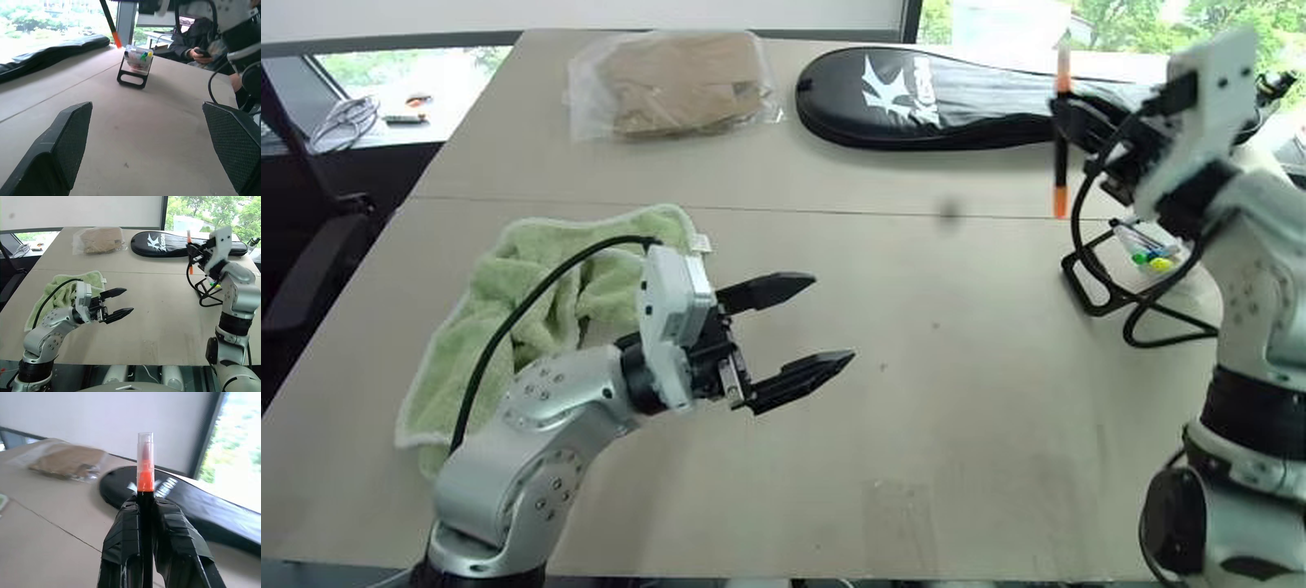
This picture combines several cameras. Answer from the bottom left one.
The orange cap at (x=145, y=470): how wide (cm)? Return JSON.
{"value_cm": 1.0}
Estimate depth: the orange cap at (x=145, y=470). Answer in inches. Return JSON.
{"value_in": 3.7}
